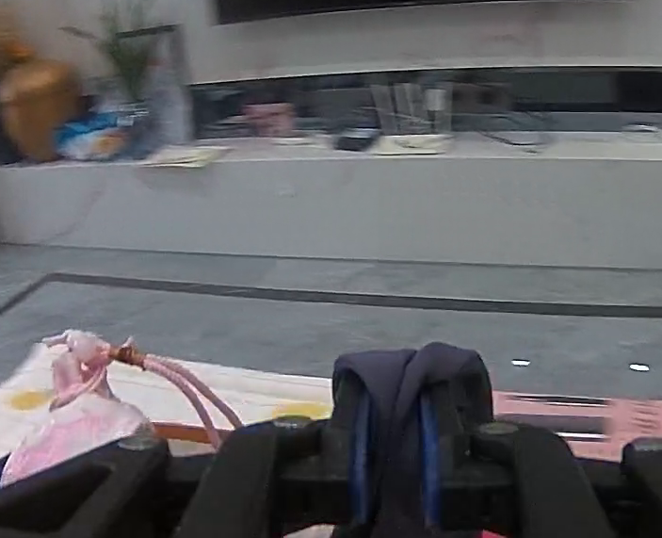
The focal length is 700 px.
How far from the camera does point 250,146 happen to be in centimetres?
210.4

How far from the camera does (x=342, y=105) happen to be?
205.6cm

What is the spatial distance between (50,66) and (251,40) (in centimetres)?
76.6

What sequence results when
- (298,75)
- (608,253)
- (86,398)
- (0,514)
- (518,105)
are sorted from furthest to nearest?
(298,75) > (518,105) > (608,253) > (86,398) > (0,514)

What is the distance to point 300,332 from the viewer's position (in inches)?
66.20

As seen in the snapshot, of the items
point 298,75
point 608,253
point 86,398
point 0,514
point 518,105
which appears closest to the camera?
point 0,514

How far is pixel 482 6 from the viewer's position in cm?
178.5

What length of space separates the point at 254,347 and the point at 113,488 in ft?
5.23

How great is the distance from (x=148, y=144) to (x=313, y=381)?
1.67 m

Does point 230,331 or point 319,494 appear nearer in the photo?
point 319,494

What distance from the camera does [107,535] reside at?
7.0 cm

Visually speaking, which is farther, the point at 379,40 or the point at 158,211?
the point at 158,211

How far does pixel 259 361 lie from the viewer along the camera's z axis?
159.7 cm

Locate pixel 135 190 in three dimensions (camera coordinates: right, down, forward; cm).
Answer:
(-62.1, -24.0, 216.8)

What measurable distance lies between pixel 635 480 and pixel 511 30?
188.5cm

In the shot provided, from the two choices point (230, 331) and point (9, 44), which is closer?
point (230, 331)

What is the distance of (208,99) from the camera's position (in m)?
2.23

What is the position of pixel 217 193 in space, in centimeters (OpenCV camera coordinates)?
(-33.3, -21.8, 205.6)

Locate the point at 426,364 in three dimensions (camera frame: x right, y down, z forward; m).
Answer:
(0.016, 0.016, 0.120)

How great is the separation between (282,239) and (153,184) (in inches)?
17.98

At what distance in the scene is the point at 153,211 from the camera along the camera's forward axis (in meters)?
2.17

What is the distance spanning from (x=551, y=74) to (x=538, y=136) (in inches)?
7.08

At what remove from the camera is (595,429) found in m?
0.59
